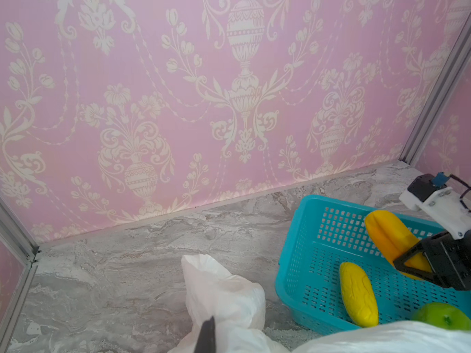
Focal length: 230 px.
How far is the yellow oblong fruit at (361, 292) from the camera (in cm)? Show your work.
True size ≈ 5.4 cm
Edge pixels: (342, 298), (372, 290)
Size in the image = √((372 - 342)² + (298 - 290)²) = 31 px
Distance = focal length · true size / size in the image = 230 · 5.4 / 31 = 40.1 cm
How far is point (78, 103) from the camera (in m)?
0.474
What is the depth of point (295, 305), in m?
0.362
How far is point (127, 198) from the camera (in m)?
0.627
